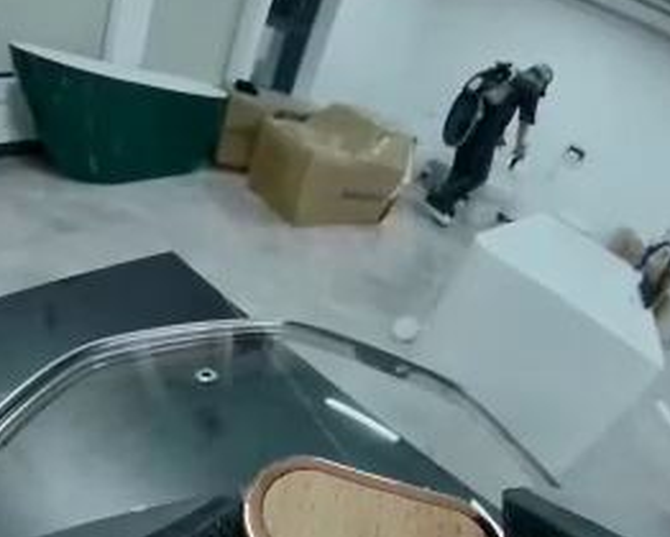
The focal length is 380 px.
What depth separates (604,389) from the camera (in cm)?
104.6

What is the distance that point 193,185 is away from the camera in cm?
234.3

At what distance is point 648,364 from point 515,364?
44.5cm

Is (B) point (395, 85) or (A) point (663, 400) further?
(B) point (395, 85)

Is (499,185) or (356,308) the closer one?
(356,308)

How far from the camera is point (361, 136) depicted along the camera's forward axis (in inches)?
93.83

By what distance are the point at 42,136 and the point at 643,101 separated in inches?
191.14

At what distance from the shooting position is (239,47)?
9.714 feet

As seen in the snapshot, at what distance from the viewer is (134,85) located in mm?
1745

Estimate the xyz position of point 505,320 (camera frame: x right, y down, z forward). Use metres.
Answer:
(0.586, 0.176, 1.250)

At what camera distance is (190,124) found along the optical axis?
2211 mm

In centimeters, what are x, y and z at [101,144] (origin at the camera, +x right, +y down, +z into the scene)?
(-121.6, -65.8, 185.6)

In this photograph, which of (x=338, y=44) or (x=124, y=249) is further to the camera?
(x=338, y=44)

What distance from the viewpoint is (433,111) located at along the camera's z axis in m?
4.52

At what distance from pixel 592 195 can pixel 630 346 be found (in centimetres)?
333.1

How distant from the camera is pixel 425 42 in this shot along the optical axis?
4374 mm

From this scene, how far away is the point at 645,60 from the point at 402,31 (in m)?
2.62
